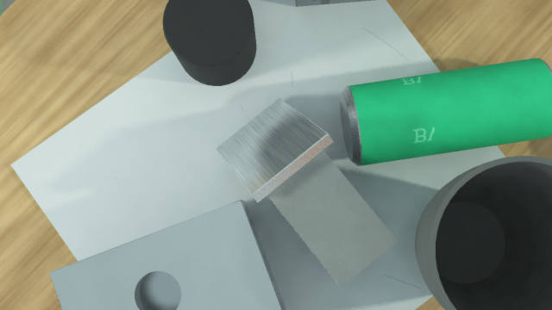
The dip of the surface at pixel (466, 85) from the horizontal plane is 28°.
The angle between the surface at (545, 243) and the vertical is 12°.
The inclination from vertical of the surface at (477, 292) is 16°.
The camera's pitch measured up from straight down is 5°.
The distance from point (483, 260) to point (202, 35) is 24.0cm.
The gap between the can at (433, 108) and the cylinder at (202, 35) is 6.4cm.
